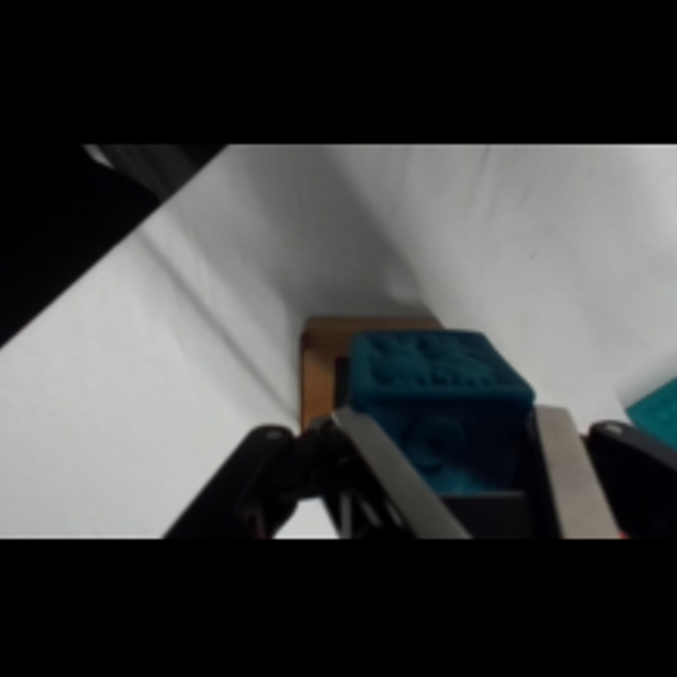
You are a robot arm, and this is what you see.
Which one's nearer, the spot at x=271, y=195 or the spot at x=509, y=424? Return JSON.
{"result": "spot at x=509, y=424"}
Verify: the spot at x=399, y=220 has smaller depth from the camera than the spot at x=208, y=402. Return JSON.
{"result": true}
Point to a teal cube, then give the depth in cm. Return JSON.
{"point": [669, 415], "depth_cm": 25.0}
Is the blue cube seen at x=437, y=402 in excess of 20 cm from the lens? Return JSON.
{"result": false}
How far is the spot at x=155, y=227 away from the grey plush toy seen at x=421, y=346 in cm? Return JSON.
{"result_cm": null}
